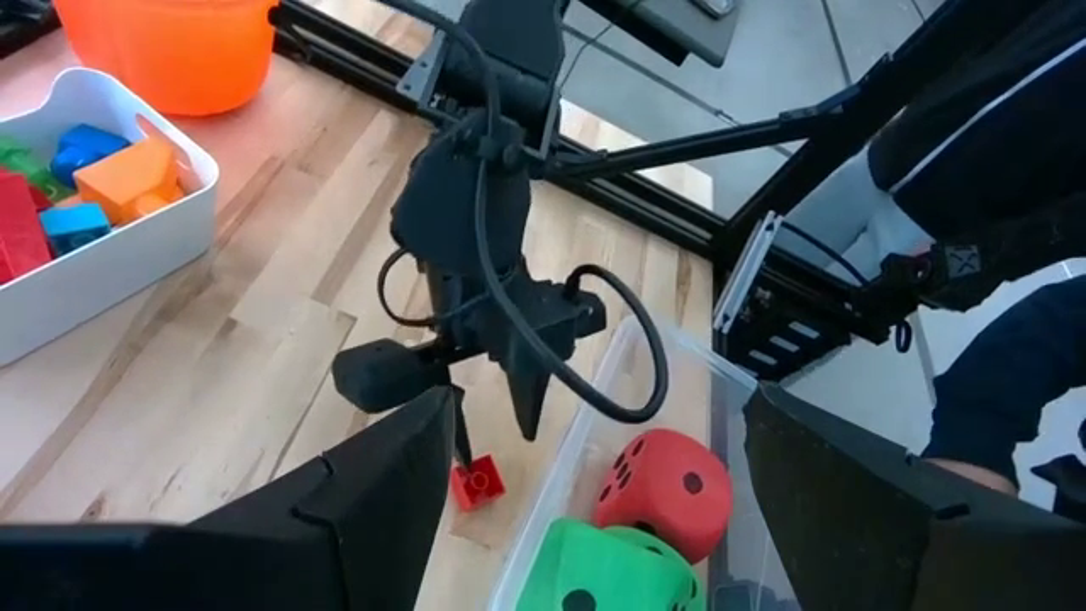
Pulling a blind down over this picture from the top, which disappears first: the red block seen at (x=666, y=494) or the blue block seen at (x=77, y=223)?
The blue block.
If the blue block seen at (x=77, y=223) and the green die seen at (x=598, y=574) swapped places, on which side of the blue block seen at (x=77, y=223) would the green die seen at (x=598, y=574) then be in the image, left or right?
Left.
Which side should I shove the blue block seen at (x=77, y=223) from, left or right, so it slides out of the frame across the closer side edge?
Right.
